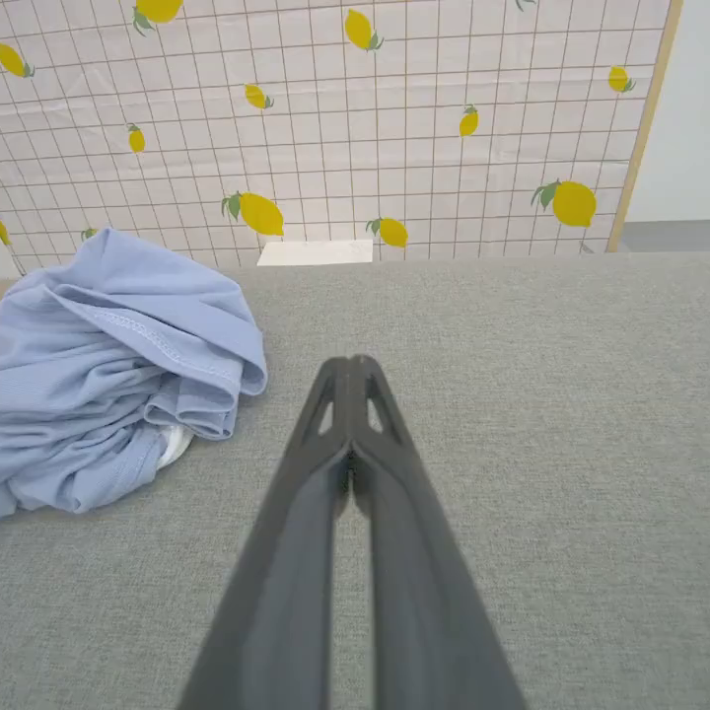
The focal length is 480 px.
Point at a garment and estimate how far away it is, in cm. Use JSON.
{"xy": [87, 385], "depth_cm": 23.1}
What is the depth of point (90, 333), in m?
0.248
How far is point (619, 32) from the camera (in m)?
0.716
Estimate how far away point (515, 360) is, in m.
0.310
